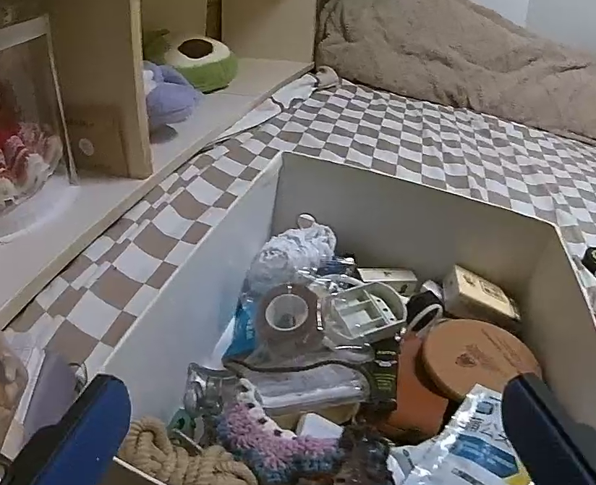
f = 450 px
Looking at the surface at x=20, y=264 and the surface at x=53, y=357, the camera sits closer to the surface at x=53, y=357.
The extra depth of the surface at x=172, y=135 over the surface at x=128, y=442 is four hundred thirty-five millimetres.
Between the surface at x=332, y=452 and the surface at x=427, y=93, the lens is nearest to the surface at x=332, y=452.
